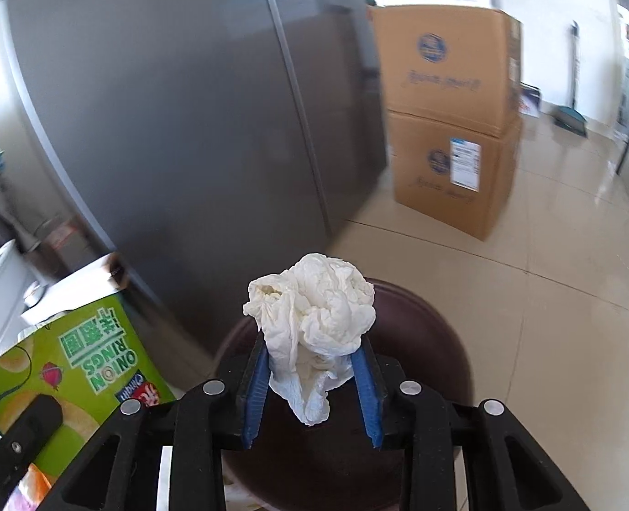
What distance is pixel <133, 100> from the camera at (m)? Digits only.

0.244

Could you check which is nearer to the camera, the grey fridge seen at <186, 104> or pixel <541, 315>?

grey fridge seen at <186, 104>

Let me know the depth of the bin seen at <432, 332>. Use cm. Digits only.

26.8

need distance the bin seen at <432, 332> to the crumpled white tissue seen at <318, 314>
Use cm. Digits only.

21.7

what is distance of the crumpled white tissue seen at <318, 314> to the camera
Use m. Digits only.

0.099

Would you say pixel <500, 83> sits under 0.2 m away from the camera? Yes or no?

No

